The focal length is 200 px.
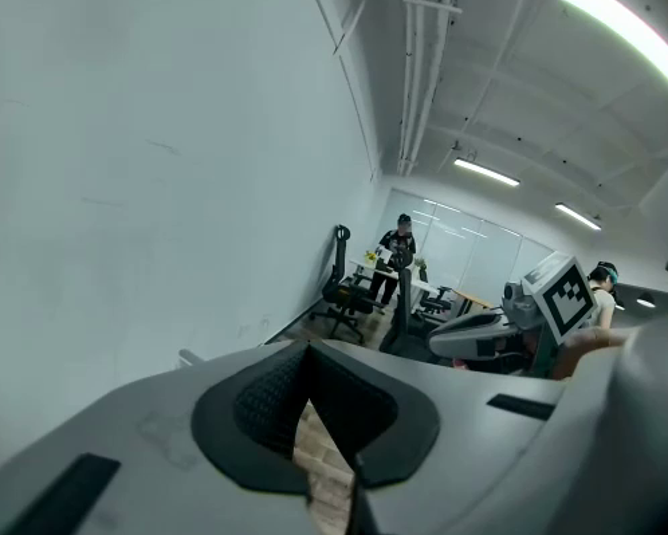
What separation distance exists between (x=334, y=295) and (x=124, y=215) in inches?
77.43

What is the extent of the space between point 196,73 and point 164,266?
1.822ft

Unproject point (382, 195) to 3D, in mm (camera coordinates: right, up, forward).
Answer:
(1098, 1563, 4237)

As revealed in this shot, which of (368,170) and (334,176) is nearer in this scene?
(334,176)

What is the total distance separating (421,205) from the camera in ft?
13.405

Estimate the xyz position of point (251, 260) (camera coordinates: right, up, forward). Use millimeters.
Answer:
(-396, 28, 922)

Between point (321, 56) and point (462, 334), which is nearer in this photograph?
point (462, 334)

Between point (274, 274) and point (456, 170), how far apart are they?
4.394 m

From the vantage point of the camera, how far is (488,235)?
3776 mm

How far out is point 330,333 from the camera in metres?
2.180

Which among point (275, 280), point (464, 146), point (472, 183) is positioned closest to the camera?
point (275, 280)

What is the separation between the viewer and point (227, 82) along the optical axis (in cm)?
39.3

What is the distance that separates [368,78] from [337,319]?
242.0 cm

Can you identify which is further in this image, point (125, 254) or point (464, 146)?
point (464, 146)

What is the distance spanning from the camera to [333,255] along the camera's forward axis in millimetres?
2521

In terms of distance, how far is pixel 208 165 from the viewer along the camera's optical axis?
0.488m

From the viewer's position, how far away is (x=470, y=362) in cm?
20.4

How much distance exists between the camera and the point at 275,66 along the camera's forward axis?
0.511m

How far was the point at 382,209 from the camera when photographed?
169.18 inches

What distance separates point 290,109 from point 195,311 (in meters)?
0.945

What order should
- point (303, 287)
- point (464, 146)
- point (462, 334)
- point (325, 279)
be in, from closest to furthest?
1. point (462, 334)
2. point (303, 287)
3. point (325, 279)
4. point (464, 146)

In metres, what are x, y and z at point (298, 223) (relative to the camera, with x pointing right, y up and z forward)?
(-0.224, 0.282, 1.252)

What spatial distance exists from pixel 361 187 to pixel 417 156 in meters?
2.313
